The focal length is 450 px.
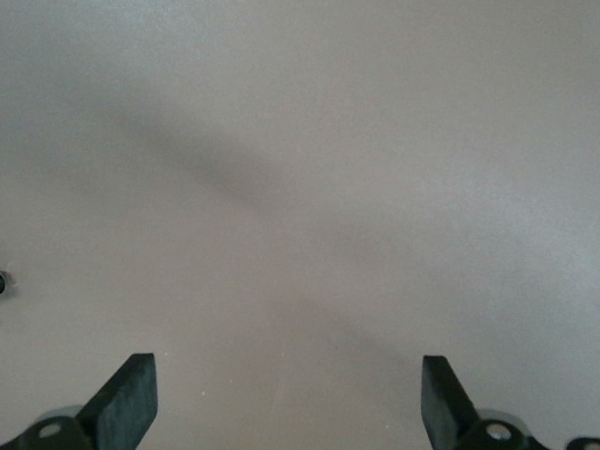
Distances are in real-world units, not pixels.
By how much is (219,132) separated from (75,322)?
0.584 ft

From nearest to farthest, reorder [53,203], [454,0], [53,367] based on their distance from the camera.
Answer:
[454,0] → [53,203] → [53,367]

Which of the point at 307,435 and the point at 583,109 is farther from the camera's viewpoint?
the point at 307,435

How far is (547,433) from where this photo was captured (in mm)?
357

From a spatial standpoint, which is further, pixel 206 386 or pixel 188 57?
pixel 206 386

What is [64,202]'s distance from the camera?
32.3 cm

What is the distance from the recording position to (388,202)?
0.318 m

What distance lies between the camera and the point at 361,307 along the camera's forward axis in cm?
33.6

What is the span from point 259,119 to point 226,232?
0.082 meters

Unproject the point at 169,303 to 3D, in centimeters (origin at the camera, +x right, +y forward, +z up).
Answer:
(-9.6, 33.8, -5.7)

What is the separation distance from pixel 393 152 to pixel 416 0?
0.100m

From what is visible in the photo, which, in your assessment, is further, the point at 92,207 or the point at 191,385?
the point at 191,385

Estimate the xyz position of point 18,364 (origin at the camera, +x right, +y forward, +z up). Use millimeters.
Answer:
(-213, 352, -105)

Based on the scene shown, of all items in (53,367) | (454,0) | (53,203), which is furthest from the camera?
(53,367)

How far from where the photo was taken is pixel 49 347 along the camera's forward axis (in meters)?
0.348

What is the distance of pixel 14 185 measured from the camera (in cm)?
32.1

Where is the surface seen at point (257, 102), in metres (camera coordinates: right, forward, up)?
(-0.028, 0.305, 0.083)

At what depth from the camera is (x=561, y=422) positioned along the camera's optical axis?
1.163 ft

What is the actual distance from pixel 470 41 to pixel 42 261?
13.25 inches

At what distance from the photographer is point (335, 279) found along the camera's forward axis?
332 mm

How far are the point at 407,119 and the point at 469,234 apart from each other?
9.4 centimetres

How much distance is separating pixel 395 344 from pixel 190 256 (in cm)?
16.6

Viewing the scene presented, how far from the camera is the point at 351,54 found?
0.297 m
